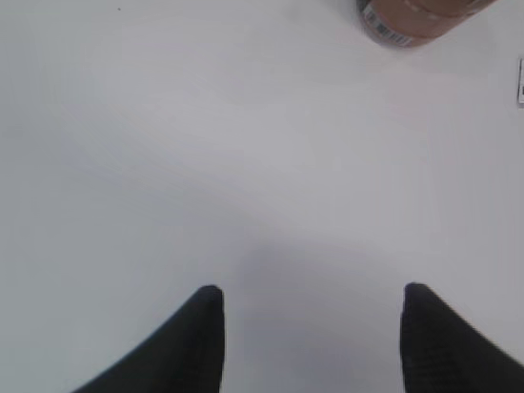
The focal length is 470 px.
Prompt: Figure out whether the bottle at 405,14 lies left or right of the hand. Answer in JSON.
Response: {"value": "right"}

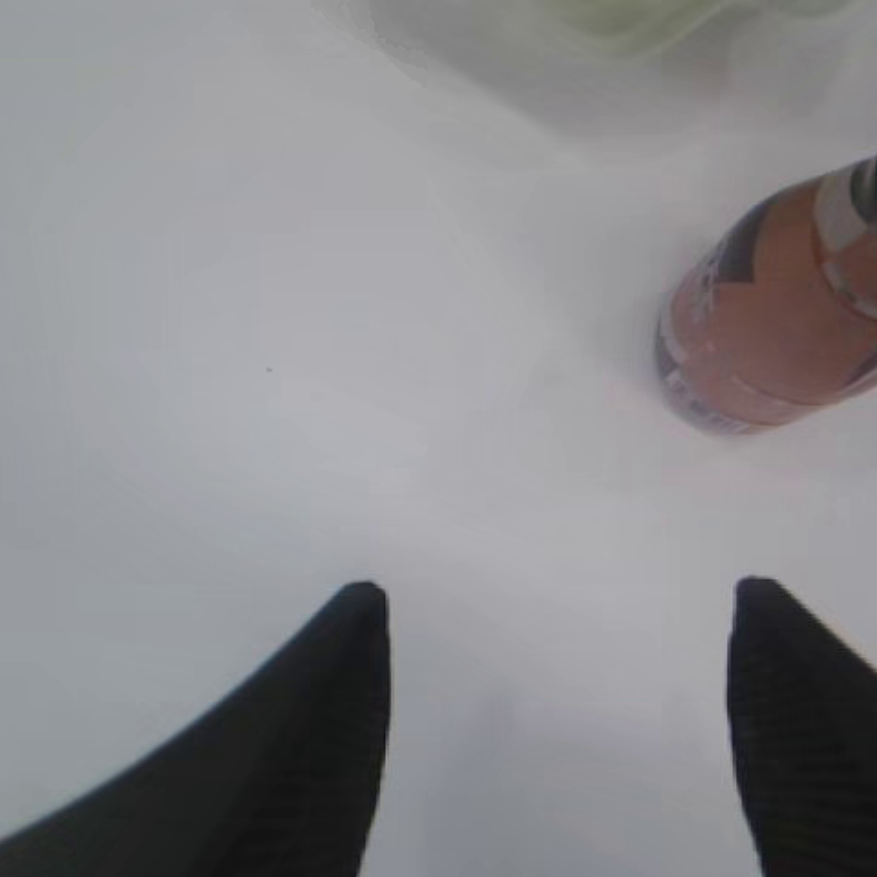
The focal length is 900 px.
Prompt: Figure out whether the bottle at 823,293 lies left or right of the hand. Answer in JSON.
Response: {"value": "right"}

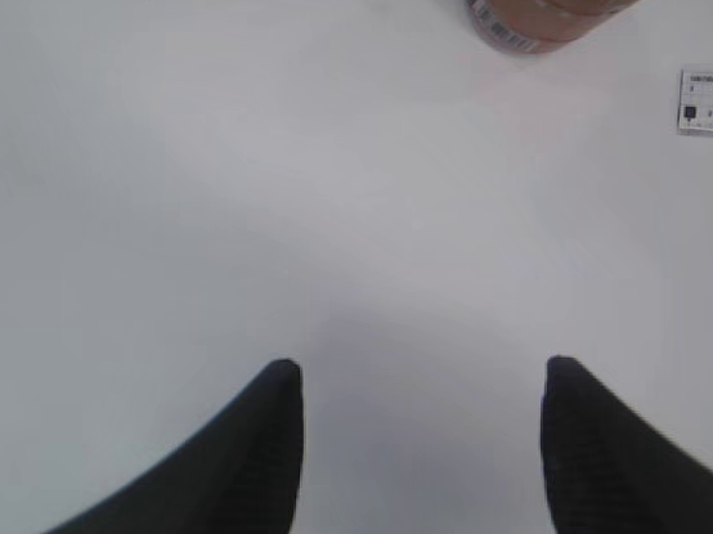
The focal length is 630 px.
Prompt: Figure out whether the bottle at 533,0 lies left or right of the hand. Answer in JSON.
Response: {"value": "right"}

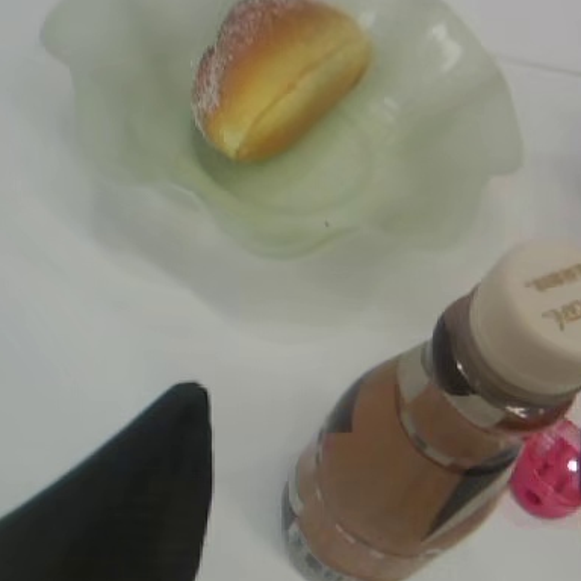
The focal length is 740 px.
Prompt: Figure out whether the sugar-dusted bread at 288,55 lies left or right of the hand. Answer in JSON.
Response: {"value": "left"}

